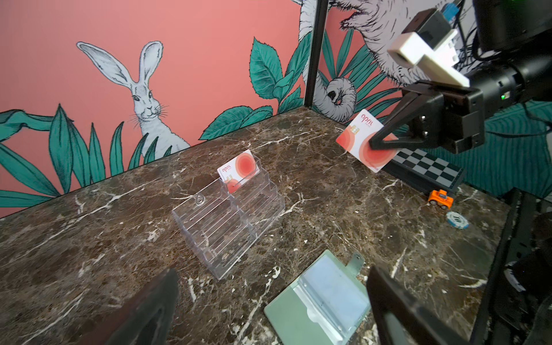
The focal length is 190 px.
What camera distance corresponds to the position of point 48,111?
16.46 inches

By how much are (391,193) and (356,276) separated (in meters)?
0.25

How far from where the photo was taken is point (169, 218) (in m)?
0.43

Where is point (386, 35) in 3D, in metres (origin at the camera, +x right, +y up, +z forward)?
(0.372, 0.393, 0.619)

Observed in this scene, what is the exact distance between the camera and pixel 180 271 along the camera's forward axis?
0.35 m

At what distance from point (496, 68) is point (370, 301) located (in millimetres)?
297

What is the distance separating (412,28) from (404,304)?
25.7cm

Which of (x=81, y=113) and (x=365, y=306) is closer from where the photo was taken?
(x=365, y=306)

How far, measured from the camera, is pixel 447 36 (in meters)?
0.20

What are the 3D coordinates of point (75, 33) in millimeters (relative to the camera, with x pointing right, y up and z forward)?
(-399, 255, 395)

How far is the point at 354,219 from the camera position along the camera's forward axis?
1.441ft

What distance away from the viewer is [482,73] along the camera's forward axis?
0.740 ft

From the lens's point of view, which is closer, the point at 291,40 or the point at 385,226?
the point at 385,226

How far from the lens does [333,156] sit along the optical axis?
614 mm

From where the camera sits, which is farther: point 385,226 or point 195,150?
point 195,150

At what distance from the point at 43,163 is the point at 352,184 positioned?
0.75m

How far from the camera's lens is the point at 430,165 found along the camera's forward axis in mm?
530

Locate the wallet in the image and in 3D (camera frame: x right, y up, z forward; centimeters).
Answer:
[287, 310], at (2.6, -21.0, 30.1)
